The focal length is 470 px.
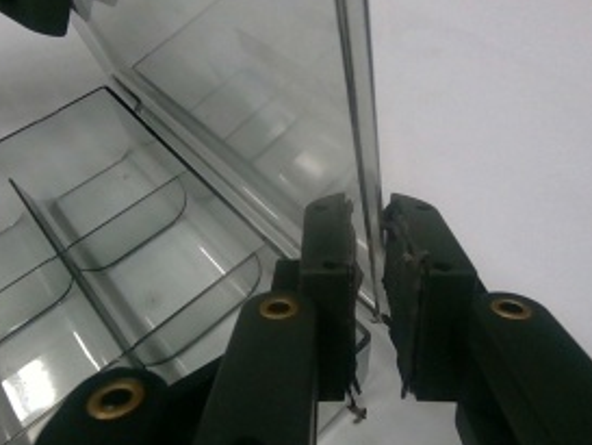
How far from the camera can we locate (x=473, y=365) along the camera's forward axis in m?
0.071

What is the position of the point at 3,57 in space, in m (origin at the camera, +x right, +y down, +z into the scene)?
(-0.208, -0.118, 0.343)

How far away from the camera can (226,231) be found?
0.225m

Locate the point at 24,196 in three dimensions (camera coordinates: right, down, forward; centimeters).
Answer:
(-13.2, -1.3, 23.6)

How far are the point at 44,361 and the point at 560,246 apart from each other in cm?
22.3

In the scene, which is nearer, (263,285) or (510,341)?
(510,341)

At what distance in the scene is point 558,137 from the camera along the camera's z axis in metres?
0.240

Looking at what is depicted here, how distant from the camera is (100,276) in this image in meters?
0.218

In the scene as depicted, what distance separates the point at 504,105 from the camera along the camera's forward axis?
0.852 feet

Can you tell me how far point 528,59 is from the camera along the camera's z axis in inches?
11.10

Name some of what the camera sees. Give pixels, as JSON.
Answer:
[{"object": "lid", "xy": [354, 74]}]

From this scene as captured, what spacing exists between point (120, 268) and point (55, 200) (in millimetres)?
63

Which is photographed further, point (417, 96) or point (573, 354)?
point (417, 96)

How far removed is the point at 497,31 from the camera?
302mm

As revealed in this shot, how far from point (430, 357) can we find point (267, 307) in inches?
1.15

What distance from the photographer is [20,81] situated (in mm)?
324

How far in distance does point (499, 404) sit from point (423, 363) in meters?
0.019

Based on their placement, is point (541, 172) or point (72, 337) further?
point (541, 172)
